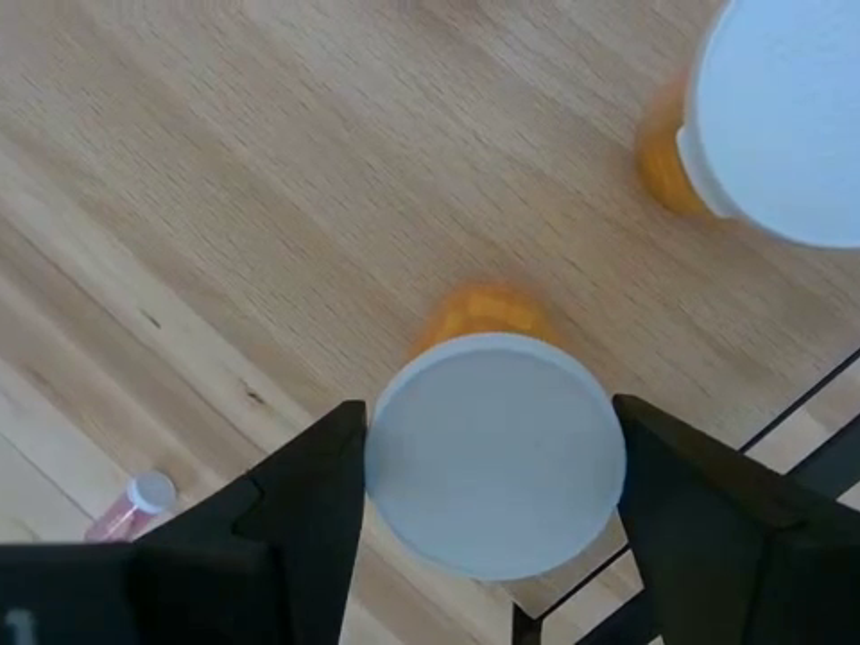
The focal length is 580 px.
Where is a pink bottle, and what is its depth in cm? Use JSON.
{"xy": [146, 500], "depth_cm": 34.0}
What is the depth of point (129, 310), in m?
0.340
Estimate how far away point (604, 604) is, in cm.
16.9
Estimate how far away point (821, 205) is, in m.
0.079
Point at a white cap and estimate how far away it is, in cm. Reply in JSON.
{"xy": [497, 454], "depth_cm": 9.2}
